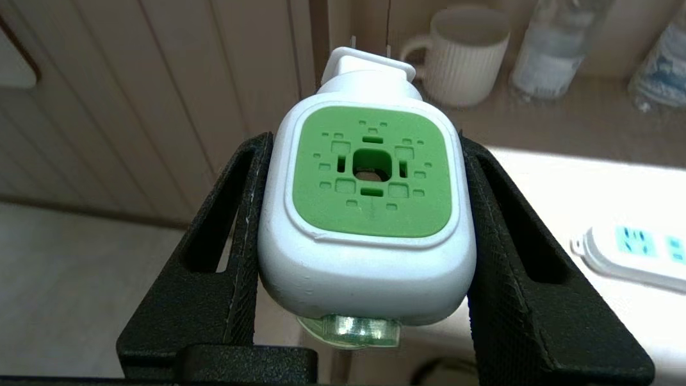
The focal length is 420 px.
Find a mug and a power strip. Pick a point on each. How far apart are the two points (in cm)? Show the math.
Mug: at (465, 65), depth ≈ 48.1 cm
Power strip: at (657, 251), depth ≈ 37.3 cm
Gap in the image plane ≈ 23.7 cm
Depth gap = 48.1 − 37.3 = 10.8 cm
Distance = √(gap in the image plane² + depth gap²) = √(23.7² + 10.8²) = 26.0 cm
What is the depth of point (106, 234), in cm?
137.7
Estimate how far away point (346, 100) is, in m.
0.114
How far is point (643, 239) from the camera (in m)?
0.379
